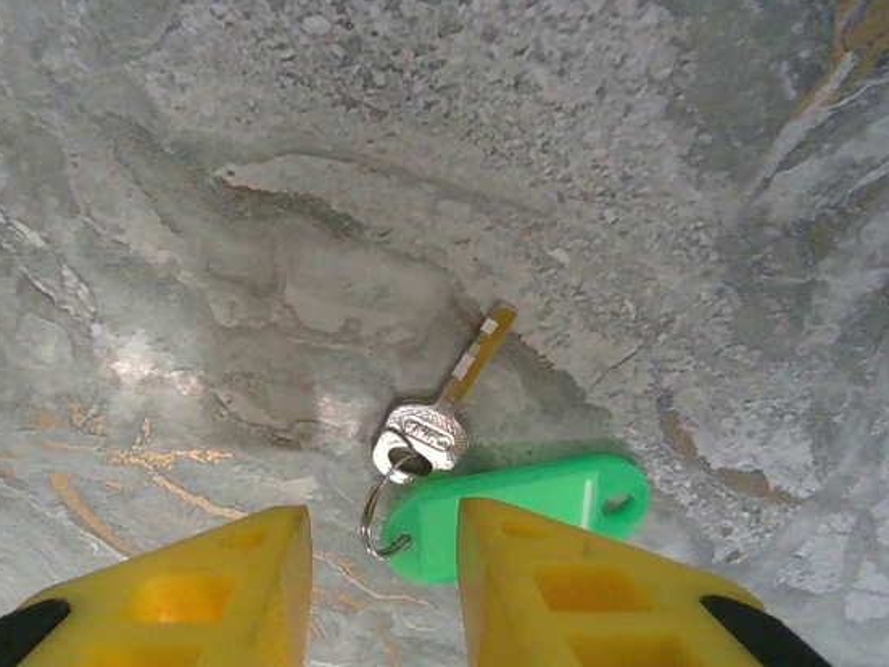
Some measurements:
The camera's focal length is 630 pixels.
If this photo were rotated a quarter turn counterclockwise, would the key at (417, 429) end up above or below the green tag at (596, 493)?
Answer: below
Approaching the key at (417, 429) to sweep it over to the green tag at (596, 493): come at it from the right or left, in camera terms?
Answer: left
